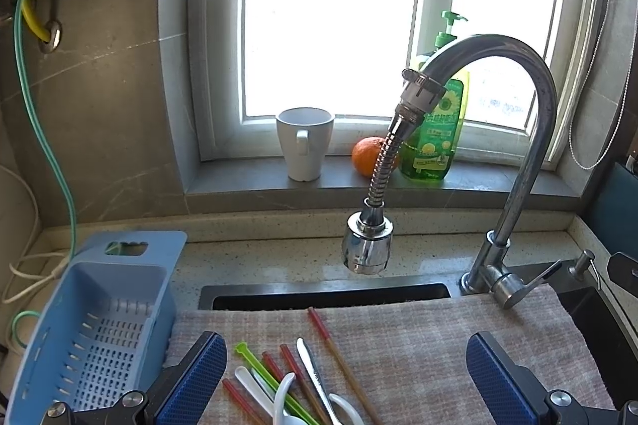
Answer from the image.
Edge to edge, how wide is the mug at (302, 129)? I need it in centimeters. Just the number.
7

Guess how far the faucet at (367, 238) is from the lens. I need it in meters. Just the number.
0.28

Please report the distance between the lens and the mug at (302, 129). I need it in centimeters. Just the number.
39

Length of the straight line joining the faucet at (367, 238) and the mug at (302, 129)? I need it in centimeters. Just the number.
20

